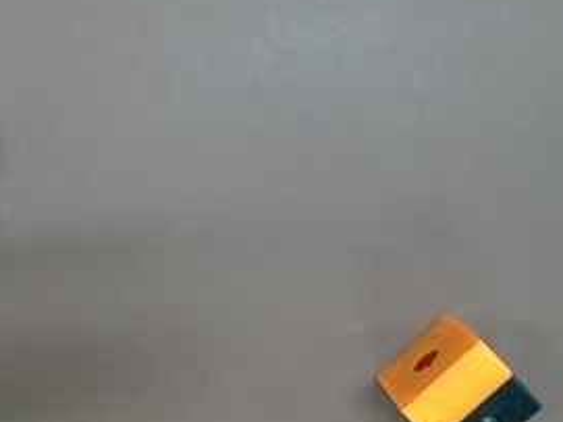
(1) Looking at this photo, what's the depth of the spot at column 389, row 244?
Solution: 61.2 cm
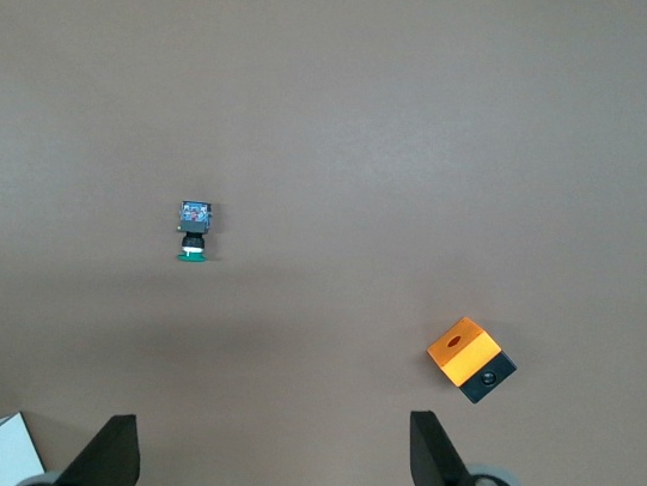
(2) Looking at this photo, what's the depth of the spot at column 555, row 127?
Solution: 62.0 cm
